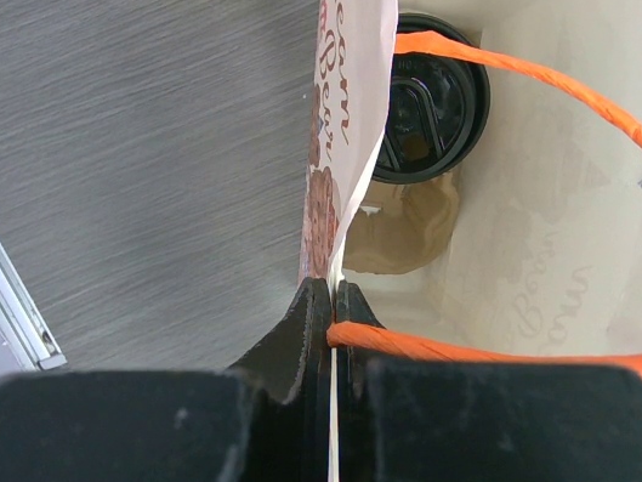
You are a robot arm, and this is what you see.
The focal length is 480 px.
Query: From the camera, how far is point (58, 221)?
Result: roughly 15.2 inches
Query: I want the one farther from the camera, point (413, 9) or point (123, 186).
Result: point (123, 186)
Query: Does point (233, 267) sit beyond the 7 inches mark from the camera?
Result: yes
Query: Find the distance between point (67, 81) and the camera.
Result: roughly 14.3 inches
Query: what is distance of point (171, 262) to the camera
Result: roughly 15.6 inches
